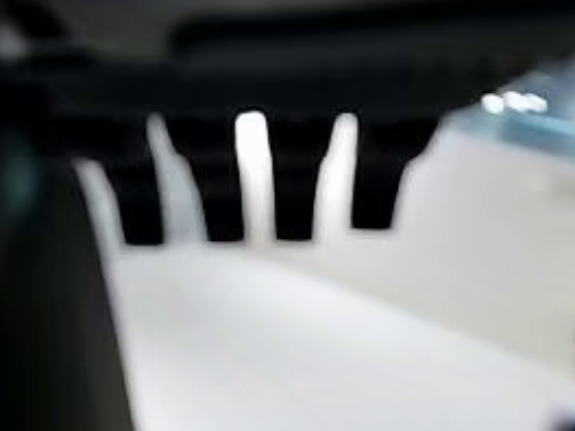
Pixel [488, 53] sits 6.2 centimetres from the camera.
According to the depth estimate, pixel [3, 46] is 5.8 centimetres from the camera.
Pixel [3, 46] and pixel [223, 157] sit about 7.7 centimetres from each other.
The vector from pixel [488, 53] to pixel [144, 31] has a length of 3.1 centimetres.
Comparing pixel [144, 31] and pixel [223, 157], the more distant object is pixel [223, 157].
